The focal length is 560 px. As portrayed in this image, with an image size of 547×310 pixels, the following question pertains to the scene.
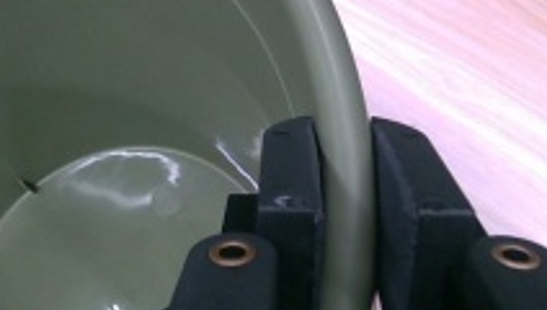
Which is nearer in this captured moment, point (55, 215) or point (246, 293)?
point (246, 293)

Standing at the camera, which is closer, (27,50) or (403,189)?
(403,189)

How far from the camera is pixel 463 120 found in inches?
11.94

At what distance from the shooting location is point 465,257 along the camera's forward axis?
0.224ft

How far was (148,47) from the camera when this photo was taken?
19.6 cm

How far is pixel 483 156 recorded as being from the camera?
11.63 inches

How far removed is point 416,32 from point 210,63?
0.181 metres

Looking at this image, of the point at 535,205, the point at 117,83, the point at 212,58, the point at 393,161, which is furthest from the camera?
the point at 535,205

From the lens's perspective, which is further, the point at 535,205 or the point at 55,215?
the point at 535,205

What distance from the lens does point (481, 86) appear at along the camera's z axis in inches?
12.17

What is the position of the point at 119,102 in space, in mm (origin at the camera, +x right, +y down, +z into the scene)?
(-60, -21, 219)

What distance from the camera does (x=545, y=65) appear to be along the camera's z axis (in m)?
0.310

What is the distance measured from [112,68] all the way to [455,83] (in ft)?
0.629

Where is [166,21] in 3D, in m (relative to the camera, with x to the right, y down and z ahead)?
(-0.035, -0.044, 0.183)

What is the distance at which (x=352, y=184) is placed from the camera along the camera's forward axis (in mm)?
86

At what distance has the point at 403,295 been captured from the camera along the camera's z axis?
2.99 inches

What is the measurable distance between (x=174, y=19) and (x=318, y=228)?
4.92 inches

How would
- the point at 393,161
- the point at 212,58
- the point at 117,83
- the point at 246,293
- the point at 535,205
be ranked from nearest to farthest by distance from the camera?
the point at 246,293 → the point at 393,161 → the point at 212,58 → the point at 117,83 → the point at 535,205

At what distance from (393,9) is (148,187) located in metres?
0.189

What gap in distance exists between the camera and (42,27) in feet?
0.653

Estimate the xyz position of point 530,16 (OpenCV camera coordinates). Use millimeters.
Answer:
(151, -81, 322)

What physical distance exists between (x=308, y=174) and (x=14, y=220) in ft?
0.633
